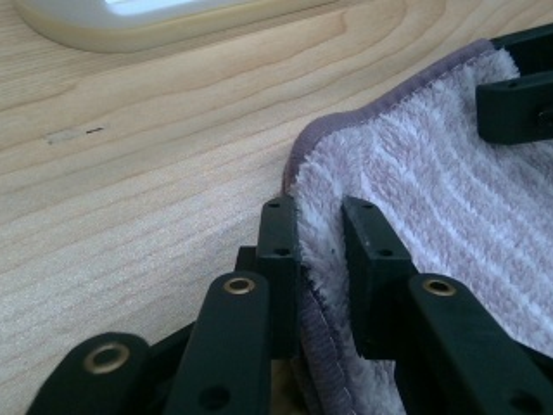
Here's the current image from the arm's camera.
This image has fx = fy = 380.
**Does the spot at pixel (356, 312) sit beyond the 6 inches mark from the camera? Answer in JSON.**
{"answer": false}

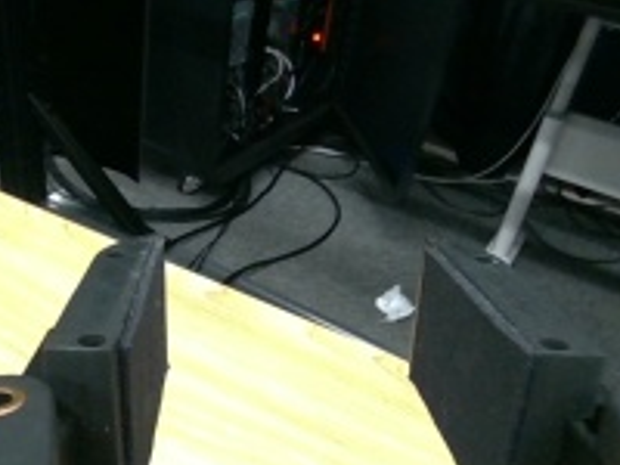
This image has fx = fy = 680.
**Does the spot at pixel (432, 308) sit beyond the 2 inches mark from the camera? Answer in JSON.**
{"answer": true}

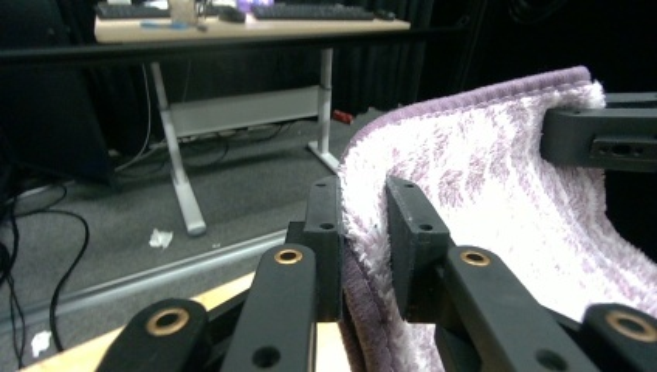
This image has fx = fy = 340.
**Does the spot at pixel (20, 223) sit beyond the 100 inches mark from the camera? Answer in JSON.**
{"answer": false}

